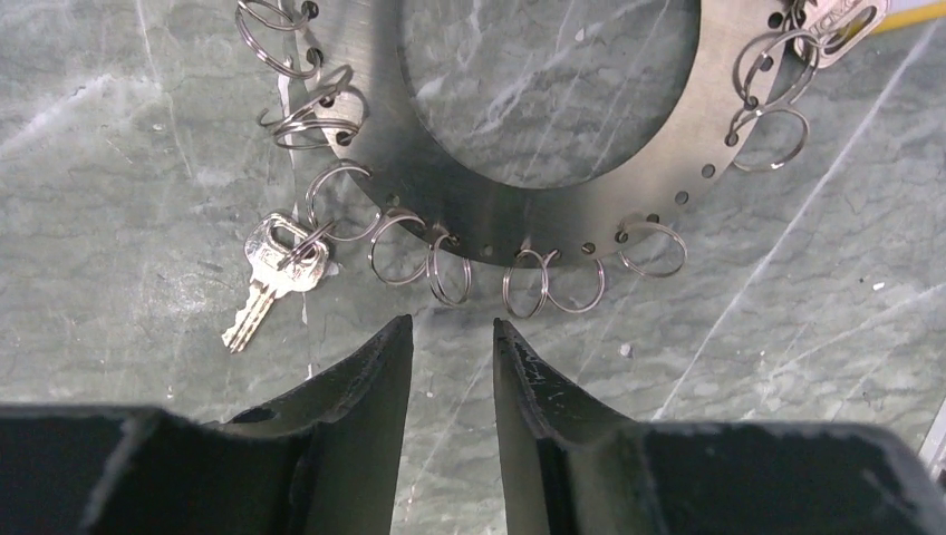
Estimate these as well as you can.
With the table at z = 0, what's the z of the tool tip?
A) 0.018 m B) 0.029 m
A
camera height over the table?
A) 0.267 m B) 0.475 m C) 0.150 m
C
